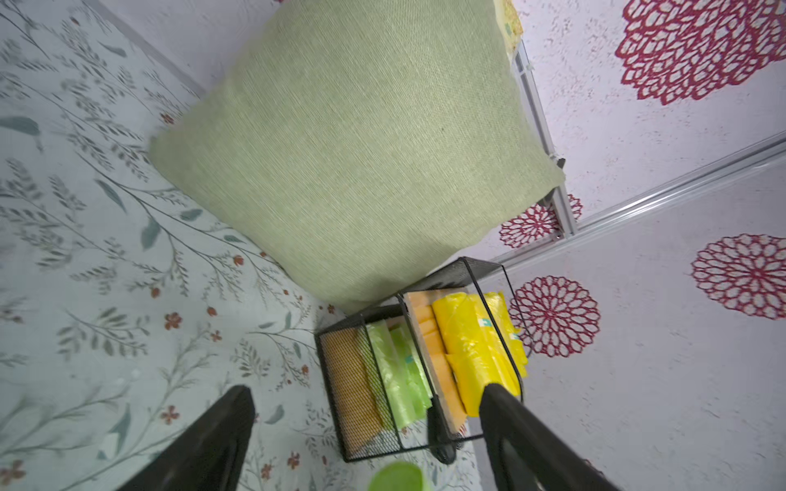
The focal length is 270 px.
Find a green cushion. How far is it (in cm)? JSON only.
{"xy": [358, 147], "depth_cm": 26.6}
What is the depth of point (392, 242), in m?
0.345
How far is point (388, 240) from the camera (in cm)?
34.2
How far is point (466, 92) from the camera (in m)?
0.259
